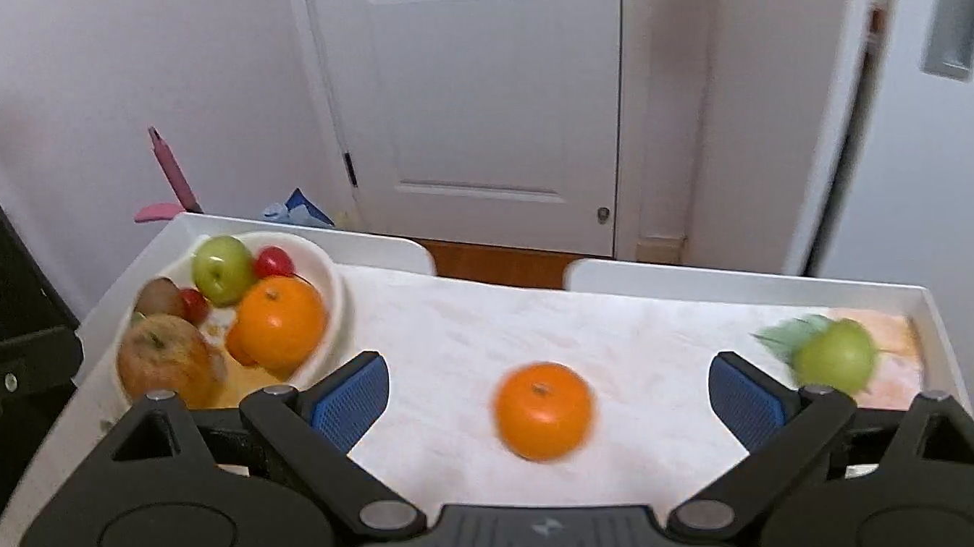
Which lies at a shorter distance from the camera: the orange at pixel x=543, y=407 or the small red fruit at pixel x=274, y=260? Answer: the orange
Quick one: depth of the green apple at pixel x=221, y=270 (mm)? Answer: about 361 mm
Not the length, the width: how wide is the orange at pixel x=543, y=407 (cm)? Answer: about 5.4 cm
